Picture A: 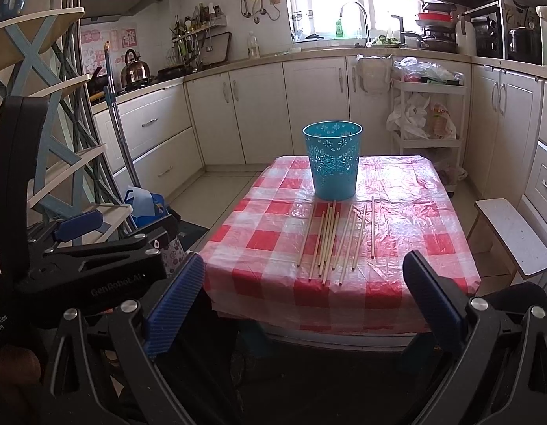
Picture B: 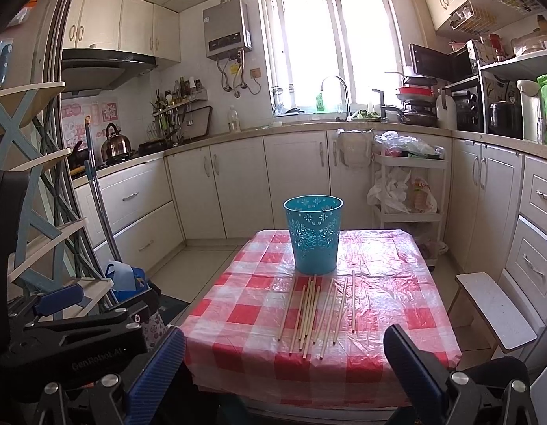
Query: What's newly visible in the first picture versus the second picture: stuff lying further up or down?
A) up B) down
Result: B)
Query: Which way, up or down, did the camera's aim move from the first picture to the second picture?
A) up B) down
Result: A)
